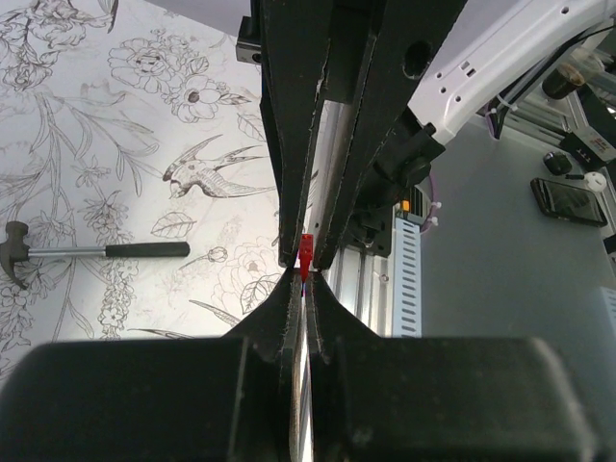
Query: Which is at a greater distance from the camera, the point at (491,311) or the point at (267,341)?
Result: the point at (491,311)
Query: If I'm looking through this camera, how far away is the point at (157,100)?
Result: 504 mm
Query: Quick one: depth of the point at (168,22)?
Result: 586 mm
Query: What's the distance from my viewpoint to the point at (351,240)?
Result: 481 mm
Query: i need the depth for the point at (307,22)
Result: 102 mm
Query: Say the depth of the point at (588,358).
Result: 523 mm
